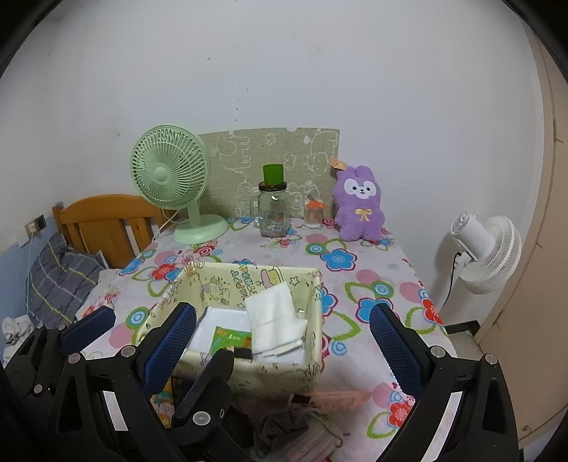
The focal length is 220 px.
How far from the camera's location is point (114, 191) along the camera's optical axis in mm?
700

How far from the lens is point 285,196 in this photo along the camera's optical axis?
55.0 cm

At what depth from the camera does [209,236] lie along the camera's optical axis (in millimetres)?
587

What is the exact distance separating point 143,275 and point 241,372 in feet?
1.314

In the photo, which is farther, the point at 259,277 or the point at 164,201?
the point at 164,201

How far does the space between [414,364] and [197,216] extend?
0.630 metres

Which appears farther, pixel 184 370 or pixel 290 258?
pixel 290 258

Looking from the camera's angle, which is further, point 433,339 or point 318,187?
point 318,187

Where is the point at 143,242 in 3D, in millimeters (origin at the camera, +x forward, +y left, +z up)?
(778, 577, 6)

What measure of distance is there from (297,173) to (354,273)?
35.6 cm

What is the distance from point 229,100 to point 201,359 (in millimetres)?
652

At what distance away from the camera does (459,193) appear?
590mm

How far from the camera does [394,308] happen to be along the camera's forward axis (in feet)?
1.121

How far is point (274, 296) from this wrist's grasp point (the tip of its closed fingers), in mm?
161

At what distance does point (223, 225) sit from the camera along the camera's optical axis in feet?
2.076

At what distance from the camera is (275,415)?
16.5 centimetres

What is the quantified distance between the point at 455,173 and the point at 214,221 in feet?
2.738

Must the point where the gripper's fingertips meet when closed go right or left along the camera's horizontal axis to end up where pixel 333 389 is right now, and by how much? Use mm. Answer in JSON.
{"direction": "right", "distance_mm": 64}

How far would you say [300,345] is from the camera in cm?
24.9

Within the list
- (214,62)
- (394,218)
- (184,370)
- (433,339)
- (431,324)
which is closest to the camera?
(184,370)

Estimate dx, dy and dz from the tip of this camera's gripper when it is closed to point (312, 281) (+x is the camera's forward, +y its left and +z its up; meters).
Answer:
(0.156, -0.039, -0.014)

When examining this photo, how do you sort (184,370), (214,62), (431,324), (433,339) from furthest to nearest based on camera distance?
(214,62) > (431,324) > (433,339) > (184,370)

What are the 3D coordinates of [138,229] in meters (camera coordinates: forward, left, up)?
(0.753, 0.587, 0.057)

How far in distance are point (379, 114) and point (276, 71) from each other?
12.84 inches

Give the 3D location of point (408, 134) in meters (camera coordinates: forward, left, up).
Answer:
(0.533, -0.389, 0.337)

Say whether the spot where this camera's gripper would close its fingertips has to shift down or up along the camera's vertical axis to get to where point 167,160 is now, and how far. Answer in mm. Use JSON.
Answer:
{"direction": "up", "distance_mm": 222}

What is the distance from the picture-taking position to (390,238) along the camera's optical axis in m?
0.563
